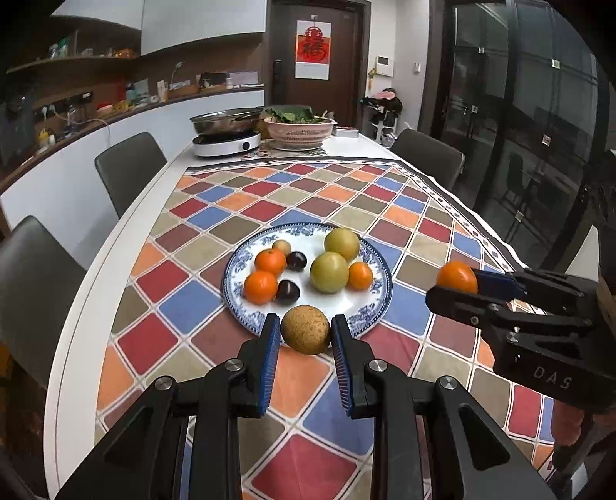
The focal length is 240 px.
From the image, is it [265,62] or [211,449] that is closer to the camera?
[211,449]

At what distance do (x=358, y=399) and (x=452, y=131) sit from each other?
2.034m

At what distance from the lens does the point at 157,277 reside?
0.300m

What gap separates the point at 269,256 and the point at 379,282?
0.143 meters

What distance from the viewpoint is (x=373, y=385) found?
0.072 metres

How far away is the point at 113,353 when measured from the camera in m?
0.202

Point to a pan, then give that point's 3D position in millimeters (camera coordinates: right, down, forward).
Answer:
(225, 122), at (-253, -437, 623)

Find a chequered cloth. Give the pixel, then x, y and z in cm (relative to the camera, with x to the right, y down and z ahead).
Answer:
(246, 200), at (-12.2, -12.7, 47.0)

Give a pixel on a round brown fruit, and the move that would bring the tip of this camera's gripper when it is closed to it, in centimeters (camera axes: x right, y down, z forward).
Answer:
(305, 329), offset (0.0, -0.2, -1.9)

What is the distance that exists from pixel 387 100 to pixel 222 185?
193.5 cm

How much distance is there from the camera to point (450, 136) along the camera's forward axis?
4.668 feet

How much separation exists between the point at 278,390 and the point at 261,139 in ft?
3.102

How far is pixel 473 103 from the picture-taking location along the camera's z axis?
1.052 meters

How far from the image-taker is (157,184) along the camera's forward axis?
0.559 meters

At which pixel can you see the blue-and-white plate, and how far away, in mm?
(369,314), 257 mm

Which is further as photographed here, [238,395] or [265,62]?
[265,62]

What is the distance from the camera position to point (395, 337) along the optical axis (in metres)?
0.246

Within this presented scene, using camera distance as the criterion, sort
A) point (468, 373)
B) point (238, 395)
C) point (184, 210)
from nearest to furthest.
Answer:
point (238, 395) → point (468, 373) → point (184, 210)

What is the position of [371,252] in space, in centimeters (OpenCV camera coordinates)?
(9.7, -1.4, 33.6)

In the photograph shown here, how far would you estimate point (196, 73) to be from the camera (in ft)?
4.534

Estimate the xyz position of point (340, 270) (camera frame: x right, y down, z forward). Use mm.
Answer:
(41, 11, 275)
